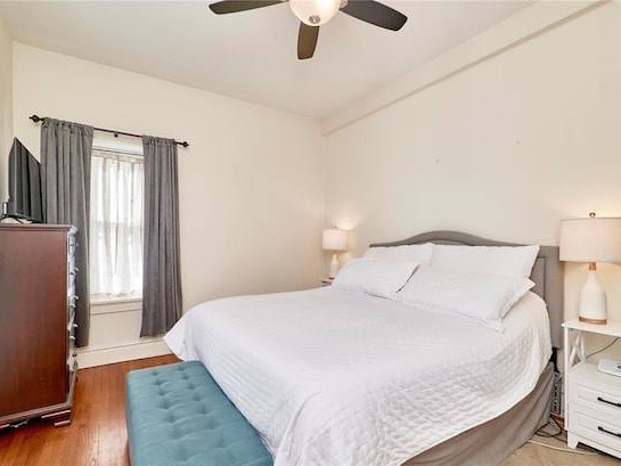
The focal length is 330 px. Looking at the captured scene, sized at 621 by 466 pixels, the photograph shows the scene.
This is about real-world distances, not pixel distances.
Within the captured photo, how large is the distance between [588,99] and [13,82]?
4.33 m

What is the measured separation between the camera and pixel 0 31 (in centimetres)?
248

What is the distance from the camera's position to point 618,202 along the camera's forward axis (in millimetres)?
2009

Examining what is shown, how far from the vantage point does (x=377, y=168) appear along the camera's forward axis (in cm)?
372

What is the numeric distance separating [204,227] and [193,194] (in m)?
0.38

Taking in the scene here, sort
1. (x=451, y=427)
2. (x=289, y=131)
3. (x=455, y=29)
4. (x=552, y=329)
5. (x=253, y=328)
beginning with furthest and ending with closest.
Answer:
(x=289, y=131), (x=455, y=29), (x=552, y=329), (x=253, y=328), (x=451, y=427)

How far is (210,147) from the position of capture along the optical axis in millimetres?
3717

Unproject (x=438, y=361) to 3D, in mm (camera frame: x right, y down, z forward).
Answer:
(536, 540, 1389)

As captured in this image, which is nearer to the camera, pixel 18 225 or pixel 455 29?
pixel 18 225

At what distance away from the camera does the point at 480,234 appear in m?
2.72

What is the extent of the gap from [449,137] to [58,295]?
3.21 m

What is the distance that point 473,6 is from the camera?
232 cm

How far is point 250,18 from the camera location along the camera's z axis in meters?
2.46

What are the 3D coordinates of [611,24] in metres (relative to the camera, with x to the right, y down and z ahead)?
(1.86, -1.29, 2.04)

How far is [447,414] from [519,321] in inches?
34.5

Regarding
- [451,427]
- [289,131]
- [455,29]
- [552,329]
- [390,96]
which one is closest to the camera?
[451,427]

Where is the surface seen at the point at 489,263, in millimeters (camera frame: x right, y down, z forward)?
(1277, 220, 2360)

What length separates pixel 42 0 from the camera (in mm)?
2329

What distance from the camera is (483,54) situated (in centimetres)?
263

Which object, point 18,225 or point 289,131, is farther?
point 289,131

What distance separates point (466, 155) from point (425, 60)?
3.20 ft

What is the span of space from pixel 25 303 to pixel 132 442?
1253 mm

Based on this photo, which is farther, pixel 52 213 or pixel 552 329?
pixel 52 213
